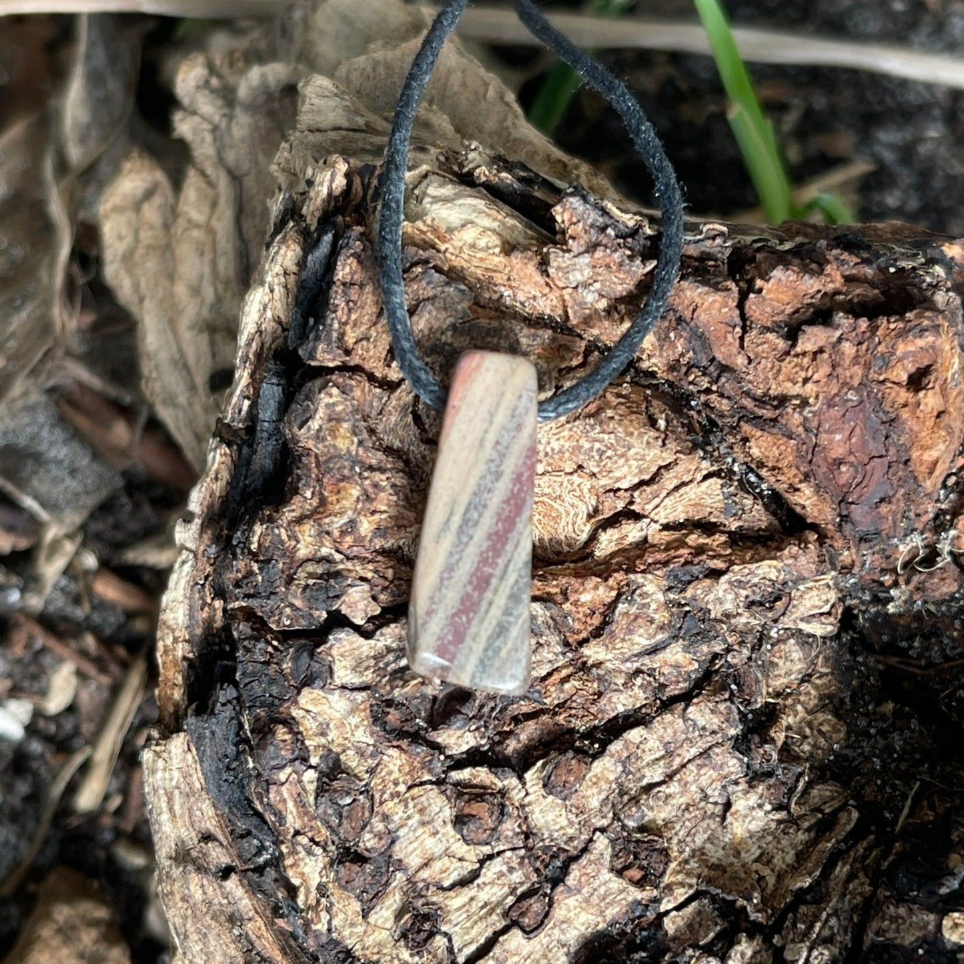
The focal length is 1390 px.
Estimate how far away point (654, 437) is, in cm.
12.0
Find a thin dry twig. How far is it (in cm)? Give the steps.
Location: (112, 736)
Endpoints: (81, 812), (145, 652)
Size in the image = √((145 − 81)² + (812 − 652)²) = 172 px
Physical size ≈ 2.0 cm
Distance from the camera = focal length × physical size / size in the image = 1390 × 2.0 / 172 = 16.2 cm
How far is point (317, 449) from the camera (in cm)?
11.7
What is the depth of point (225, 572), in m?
0.120
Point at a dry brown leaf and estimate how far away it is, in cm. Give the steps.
Location: (196, 237)
Endpoints: (161, 419), (227, 64)
Size in the image = √((227 − 161)² + (419 − 64)²) = 361 px
Physical size ≈ 3.7 cm
Distance from the camera = focal length × physical size / size in the image = 1390 × 3.7 / 361 = 14.2 cm
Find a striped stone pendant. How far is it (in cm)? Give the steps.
Location: (480, 531)
Endpoints: (465, 684), (495, 352)
Size in the image = √((495 − 465)² + (684 − 352)²) = 333 px
Physical size ≈ 2.8 cm
Distance from the camera = focal length × physical size / size in the image = 1390 × 2.8 / 333 = 11.7 cm
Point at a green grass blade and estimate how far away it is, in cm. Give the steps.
Location: (762, 165)
Endpoints: (736, 104), (784, 220)
Size in the image = √((784 − 736)² + (220 − 104)²) = 126 px
Physical size ≈ 1.3 cm
Distance from the camera = focal length × physical size / size in the image = 1390 × 1.3 / 126 = 14.3 cm
